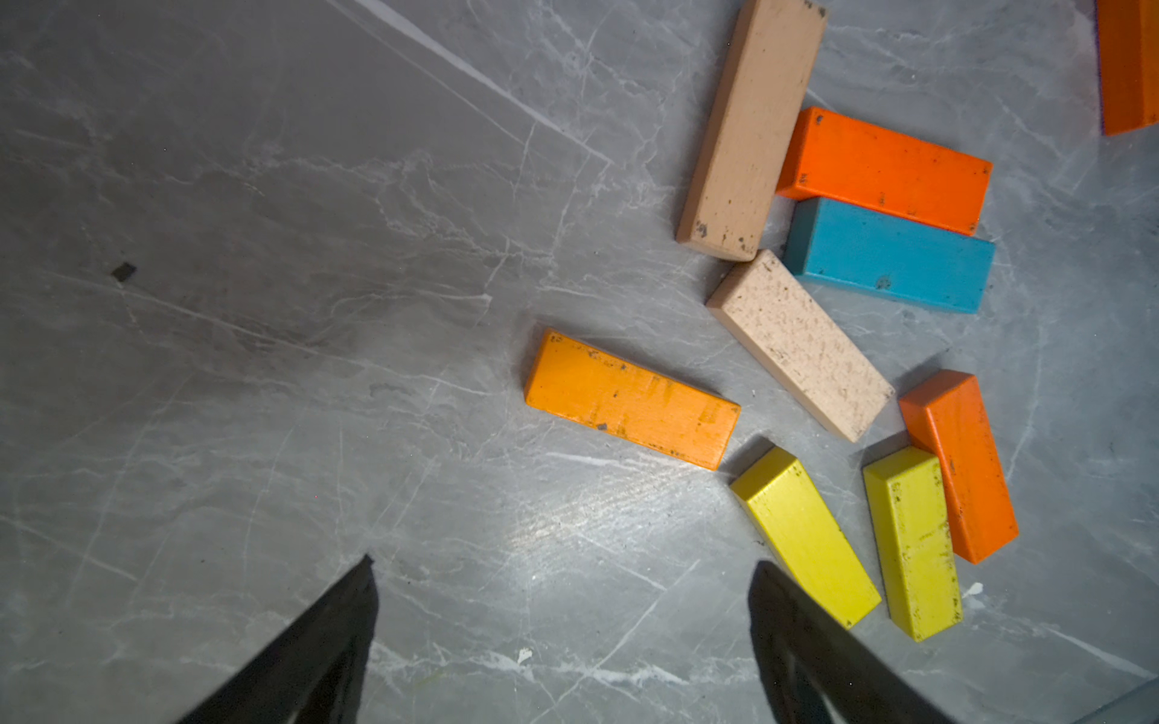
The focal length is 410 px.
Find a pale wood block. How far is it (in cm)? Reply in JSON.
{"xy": [762, 303], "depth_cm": 16.2}
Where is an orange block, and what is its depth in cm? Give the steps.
Pixel: (943, 411)
Opposite edges: (932, 376), (991, 553)
Apparent size = √((991 - 932)² + (553 - 376)²) = 187 px
Physical size ≈ 8.9 cm
Distance from the camera = focal length · physical size / apparent size = 410 · 8.9 / 187 = 19.5 cm
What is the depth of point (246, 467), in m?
0.154
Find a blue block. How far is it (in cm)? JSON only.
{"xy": [871, 252], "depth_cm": 16.5}
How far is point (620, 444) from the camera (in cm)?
17.6
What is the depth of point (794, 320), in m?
0.165
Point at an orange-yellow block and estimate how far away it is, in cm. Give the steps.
Pixel: (585, 385)
Opposite edges: (534, 364), (727, 442)
Apparent size = √((727 - 534)² + (442 - 364)²) = 208 px
Physical size ≈ 8.6 cm
Distance from the camera = focal length · physical size / apparent size = 410 · 8.6 / 208 = 17.0 cm
